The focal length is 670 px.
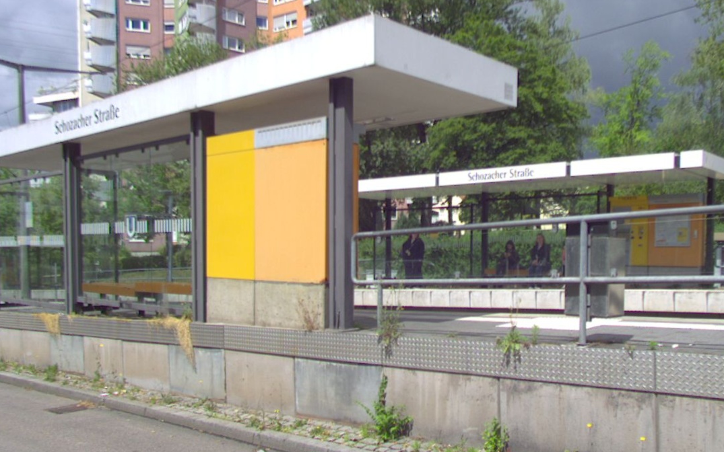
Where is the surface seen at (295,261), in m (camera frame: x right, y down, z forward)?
(-0.65, 0.35, 6.69)

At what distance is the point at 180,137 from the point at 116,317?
268 centimetres

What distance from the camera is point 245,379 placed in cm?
714

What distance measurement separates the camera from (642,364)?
4147 mm

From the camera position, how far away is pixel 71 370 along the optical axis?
10.2 m

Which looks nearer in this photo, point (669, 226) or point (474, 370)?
point (474, 370)

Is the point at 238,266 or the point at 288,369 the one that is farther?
the point at 238,266

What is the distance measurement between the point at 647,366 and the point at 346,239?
296cm

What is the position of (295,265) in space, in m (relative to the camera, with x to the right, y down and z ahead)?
(-0.64, 0.38, 6.65)

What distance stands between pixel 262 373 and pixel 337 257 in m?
1.58

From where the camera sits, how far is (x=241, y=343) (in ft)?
23.7

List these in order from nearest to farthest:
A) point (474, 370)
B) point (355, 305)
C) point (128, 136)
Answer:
point (474, 370), point (355, 305), point (128, 136)

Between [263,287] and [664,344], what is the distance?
4.10 meters

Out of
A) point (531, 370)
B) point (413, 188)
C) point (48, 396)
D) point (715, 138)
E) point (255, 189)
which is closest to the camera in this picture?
point (531, 370)

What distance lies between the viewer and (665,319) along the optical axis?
20.2 ft

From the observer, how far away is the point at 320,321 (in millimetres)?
6376

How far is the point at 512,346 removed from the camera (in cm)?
482

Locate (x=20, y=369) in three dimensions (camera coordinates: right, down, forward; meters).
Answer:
(-5.58, 2.30, 11.17)

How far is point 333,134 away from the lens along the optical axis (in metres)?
6.32

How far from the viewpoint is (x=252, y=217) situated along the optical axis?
7.18 meters

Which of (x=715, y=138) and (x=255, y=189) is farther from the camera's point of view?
(x=715, y=138)

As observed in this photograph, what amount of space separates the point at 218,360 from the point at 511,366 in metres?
3.76

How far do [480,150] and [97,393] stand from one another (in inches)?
1132
